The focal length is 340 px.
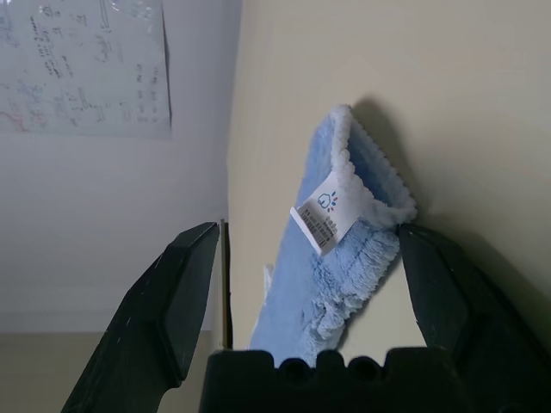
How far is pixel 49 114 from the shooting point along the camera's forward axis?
1291mm

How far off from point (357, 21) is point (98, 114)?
1.354m

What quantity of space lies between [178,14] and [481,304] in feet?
3.987

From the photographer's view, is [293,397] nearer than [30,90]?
Yes

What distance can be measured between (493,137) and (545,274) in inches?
1.53

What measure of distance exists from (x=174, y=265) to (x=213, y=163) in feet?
4.723

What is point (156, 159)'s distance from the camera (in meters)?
1.470

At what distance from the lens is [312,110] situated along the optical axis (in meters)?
0.258

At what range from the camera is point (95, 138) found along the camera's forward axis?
1.380 m

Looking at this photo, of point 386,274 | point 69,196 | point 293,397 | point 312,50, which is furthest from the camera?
point 69,196

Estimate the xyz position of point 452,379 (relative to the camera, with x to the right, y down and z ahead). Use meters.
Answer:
(0.032, 0.030, 0.059)

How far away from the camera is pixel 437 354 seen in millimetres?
64

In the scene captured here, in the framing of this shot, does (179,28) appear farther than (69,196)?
No

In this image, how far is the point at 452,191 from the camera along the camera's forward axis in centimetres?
11.0

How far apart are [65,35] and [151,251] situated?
1146 mm

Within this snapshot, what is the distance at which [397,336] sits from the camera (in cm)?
13.7

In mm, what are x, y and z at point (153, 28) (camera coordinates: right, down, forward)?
(-378, -579, 1087)

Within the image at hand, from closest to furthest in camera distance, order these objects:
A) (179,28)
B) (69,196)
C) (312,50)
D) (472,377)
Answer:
(472,377) < (312,50) < (179,28) < (69,196)

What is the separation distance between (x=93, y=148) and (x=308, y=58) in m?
1.385

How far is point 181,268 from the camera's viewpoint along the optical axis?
9.5 cm

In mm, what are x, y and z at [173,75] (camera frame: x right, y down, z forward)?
(-346, -472, 1203)

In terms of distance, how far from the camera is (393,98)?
0.479ft

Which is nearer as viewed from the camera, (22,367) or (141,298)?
(141,298)
